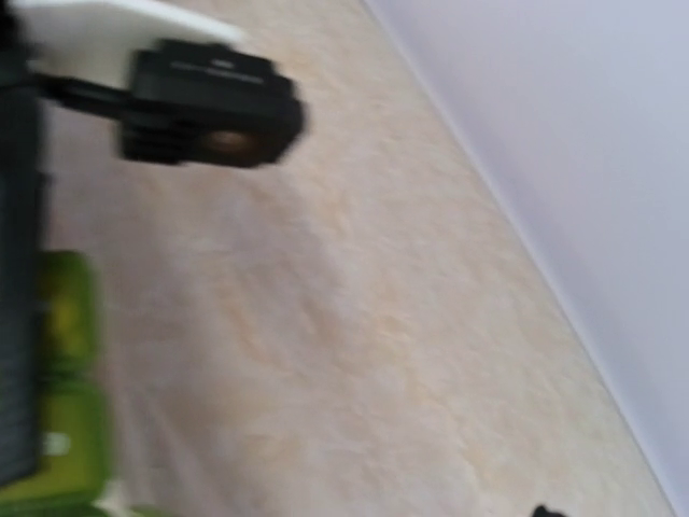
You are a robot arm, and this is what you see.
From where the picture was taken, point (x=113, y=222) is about 28.8 centimetres away.
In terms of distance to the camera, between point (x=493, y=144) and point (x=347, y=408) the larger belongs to point (x=493, y=144).
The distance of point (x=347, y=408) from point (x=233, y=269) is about 10.5 centimetres.
